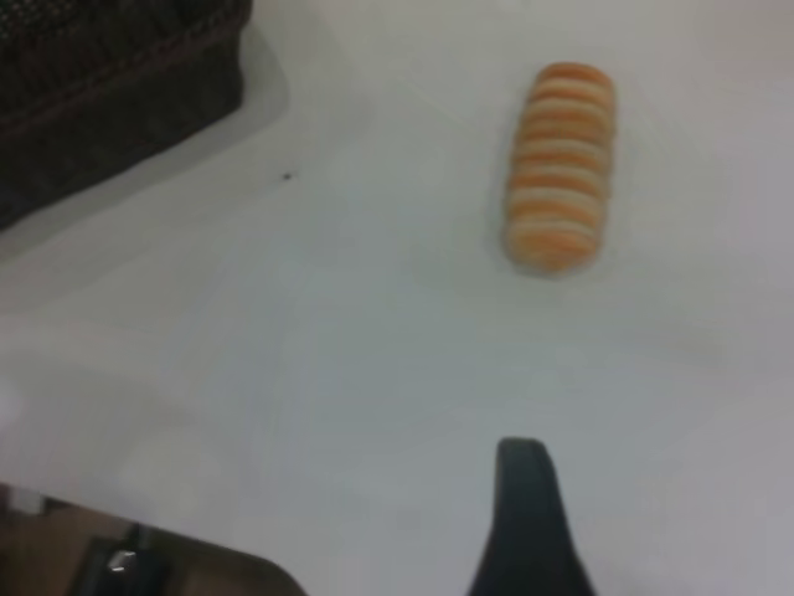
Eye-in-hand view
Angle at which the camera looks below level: 66 degrees
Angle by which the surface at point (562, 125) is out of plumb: 81 degrees
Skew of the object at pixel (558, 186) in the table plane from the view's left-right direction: 81 degrees
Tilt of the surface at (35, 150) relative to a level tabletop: 82 degrees
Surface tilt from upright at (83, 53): 75 degrees
